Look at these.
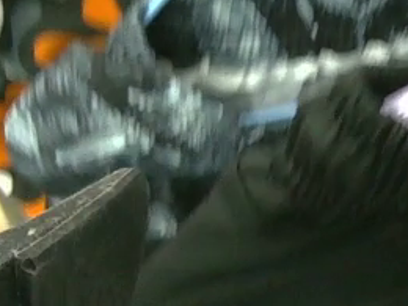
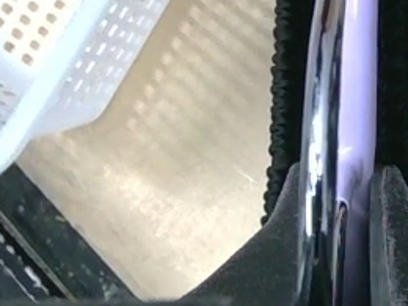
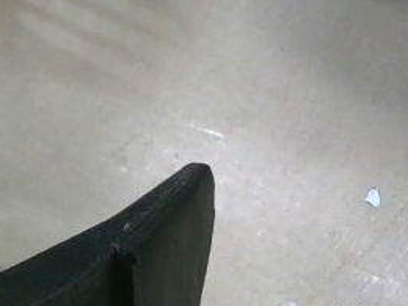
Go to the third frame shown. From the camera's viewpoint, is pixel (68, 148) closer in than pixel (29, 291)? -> No
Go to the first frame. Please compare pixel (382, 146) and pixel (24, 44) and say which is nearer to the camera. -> Pixel (382, 146)
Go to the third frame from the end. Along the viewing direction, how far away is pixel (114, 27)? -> 0.316 m
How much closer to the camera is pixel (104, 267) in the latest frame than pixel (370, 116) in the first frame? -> 0.046 m
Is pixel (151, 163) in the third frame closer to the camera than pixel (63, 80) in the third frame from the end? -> Yes
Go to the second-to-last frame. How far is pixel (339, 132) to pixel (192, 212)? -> 0.278 m
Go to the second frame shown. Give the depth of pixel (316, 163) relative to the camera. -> 0.111 m
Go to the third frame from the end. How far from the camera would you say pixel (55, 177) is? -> 0.326 m
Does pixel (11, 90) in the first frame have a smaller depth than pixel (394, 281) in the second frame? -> No
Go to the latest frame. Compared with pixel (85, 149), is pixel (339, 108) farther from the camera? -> No
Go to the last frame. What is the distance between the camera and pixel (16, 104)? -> 0.282 m
